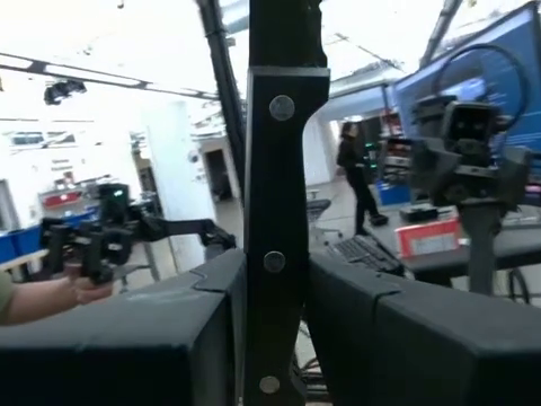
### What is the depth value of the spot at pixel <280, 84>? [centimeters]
About 9.3 cm.

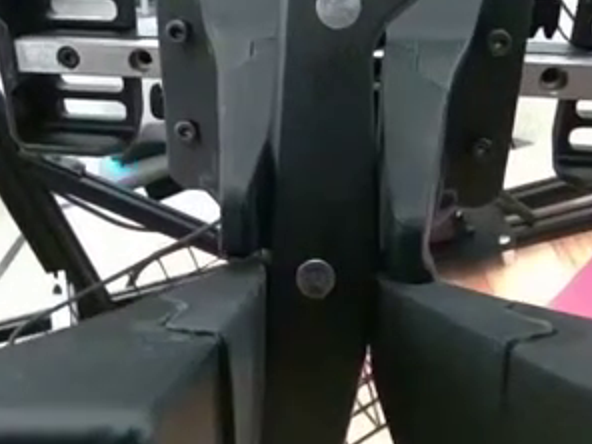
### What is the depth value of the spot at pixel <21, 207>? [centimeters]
About 60.6 cm.

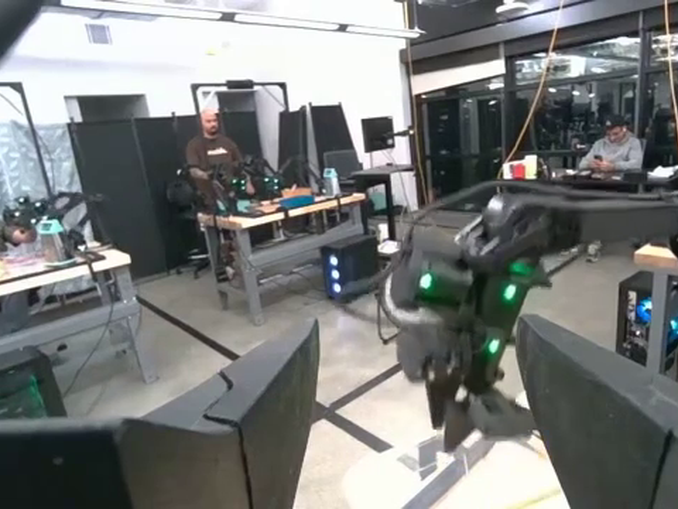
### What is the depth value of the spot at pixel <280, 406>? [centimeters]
About 7.6 cm.

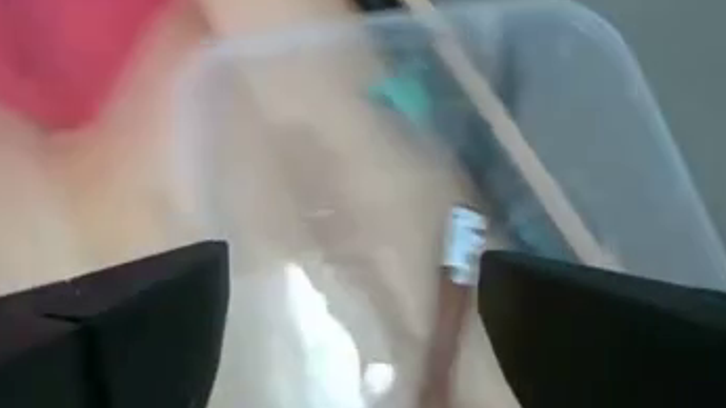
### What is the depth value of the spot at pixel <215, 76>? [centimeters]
About 26.4 cm.

